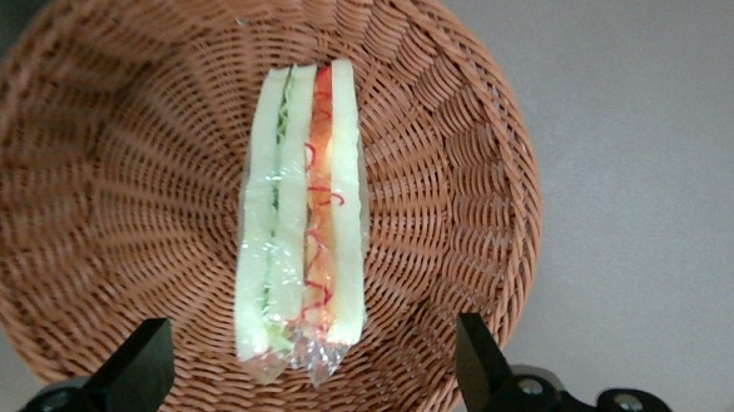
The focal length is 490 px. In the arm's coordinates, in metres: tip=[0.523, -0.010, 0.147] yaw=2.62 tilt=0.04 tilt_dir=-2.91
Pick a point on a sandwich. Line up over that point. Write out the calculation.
Sandwich: pixel (304, 221)
Spot straight below the gripper: (346, 290)
Offset right in the picture ≈ -0.017 m
Offset up in the picture ≈ 0.022 m
Picture right, in the arm's axes = (cos(yaw), sin(yaw)) = (cos(2.62), sin(2.62)) = (-0.867, 0.498)
Picture up, in the arm's axes = (-sin(yaw), cos(yaw)) = (-0.498, -0.867)
Move = offset right × picture right + offset up × picture up = -0.017 × (-0.867, 0.498) + 0.022 × (-0.498, -0.867) = (0.004, -0.028) m
New position = tip + move = (0.523, -0.010) + (0.004, -0.028) = (0.527, -0.038) m
Length of the move = √(0.004² + (-0.028)²) = 0.028 m
Lined up before the move (within 0.02 m)? 0.028 ≥ 0.02, so no
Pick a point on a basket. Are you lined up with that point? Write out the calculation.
Basket: pixel (127, 169)
Spot straight below the gripper: (346, 290)
Offset right in the picture ≈ -0.130 m
Offset up in the picture ≈ 0.034 m
Picture right, in the arm's axes = (cos(yaw), sin(yaw)) = (cos(2.62), sin(2.62)) = (-0.867, 0.498)
Picture up, in the arm's axes = (-sin(yaw), cos(yaw)) = (-0.498, -0.867)
Move = offset right × picture right + offset up × picture up = -0.130 × (-0.867, 0.498) + 0.034 × (-0.498, -0.867) = (0.096, -0.094) m
New position = tip + move = (0.523, -0.010) + (0.096, -0.094) = (0.619, -0.104) m
Length of the move = √(0.096² + (-0.094)²) = 0.134 m
Lined up (within 0.02 m)? 0.134 ≥ 0.02, so no
